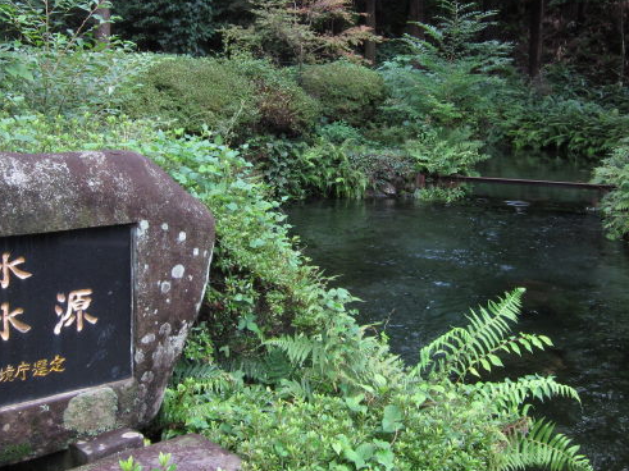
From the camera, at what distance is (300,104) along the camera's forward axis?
508 inches

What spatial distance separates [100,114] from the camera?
574cm

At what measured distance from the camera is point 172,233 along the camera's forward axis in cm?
311

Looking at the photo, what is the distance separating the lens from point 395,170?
43.9ft

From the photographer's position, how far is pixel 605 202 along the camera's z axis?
1049 centimetres

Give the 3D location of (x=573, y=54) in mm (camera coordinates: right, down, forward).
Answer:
(8965, -6289, 25196)

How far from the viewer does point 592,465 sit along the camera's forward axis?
4097mm

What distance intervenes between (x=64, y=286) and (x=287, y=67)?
40.8ft

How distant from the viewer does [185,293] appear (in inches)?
126

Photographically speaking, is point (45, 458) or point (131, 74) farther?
point (131, 74)

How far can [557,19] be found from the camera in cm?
2681

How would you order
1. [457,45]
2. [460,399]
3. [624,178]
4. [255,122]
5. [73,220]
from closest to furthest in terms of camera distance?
[73,220] → [460,399] → [624,178] → [255,122] → [457,45]

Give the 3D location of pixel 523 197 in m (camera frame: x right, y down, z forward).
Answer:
(3.68, -0.68, 12.99)

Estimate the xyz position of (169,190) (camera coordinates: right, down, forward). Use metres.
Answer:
(-0.62, -0.20, 3.14)

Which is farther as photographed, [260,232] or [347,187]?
[347,187]

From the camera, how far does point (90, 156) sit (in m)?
2.94

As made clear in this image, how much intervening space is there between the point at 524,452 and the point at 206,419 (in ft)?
4.94

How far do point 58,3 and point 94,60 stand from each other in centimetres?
55

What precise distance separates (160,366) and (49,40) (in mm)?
3671

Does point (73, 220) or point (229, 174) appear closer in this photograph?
point (73, 220)

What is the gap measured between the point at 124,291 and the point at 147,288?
100mm

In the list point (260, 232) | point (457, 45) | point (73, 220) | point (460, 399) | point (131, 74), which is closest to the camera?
point (73, 220)

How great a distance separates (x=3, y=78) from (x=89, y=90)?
0.65 meters
